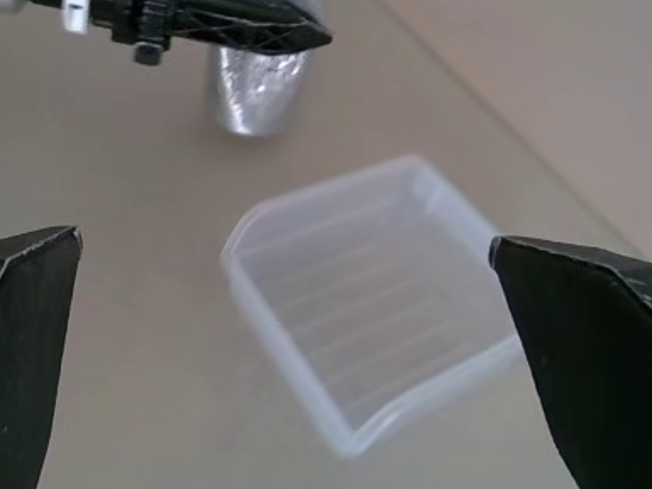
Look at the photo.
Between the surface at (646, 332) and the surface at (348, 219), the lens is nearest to the surface at (646, 332).
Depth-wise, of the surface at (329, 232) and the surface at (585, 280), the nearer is the surface at (585, 280).
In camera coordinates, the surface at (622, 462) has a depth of 8 cm.
